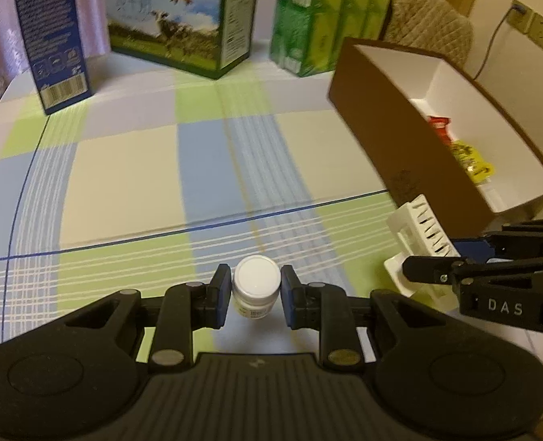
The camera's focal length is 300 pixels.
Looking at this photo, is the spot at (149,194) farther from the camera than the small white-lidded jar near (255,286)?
yes
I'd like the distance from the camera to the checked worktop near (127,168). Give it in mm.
The camera sees the checked worktop near (127,168) at a depth of 339 mm.
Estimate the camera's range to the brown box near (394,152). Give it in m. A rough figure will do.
Relative to the camera, the brown box near (394,152) sits at a depth of 0.35 m.
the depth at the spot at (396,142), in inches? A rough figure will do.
The camera is separated from the spot at (396,142) by 14 in.
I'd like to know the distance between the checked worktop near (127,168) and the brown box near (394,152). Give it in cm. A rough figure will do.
The 3D distance between the checked worktop near (127,168) and the brown box near (394,152) comes to 33 cm.
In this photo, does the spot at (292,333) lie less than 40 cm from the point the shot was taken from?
yes
